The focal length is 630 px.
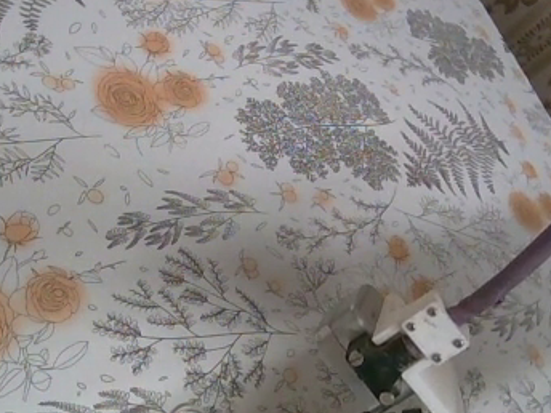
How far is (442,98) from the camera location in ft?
1.917

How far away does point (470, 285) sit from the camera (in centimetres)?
47.6

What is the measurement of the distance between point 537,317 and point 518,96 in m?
0.261

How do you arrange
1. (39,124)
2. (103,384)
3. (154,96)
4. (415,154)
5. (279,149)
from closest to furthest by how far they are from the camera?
(103,384)
(39,124)
(154,96)
(279,149)
(415,154)

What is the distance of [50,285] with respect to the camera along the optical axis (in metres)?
0.302

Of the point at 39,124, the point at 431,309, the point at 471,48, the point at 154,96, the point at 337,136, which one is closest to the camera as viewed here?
the point at 431,309

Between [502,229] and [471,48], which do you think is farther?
[471,48]

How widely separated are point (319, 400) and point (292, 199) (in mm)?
134

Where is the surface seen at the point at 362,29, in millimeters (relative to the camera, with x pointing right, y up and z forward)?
(76, 156, 569)

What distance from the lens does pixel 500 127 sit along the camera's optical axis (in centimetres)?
61.5

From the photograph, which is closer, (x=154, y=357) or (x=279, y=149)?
(x=154, y=357)

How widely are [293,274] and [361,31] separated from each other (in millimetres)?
272

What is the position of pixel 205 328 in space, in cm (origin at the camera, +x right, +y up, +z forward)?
(-3.8, -6.7, 33.8)

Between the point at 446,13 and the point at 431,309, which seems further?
the point at 446,13

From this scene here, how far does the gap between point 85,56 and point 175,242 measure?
0.435 feet

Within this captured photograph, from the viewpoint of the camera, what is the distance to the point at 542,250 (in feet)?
0.670

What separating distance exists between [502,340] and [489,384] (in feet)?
0.142

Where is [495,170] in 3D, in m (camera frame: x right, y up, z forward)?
(0.195, 0.031, 0.573)

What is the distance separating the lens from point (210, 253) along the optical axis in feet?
1.193

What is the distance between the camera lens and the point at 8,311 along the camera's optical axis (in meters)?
0.285

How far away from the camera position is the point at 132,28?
1.372 feet

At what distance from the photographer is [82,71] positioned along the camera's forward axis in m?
0.378

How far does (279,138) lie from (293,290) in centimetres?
11.6
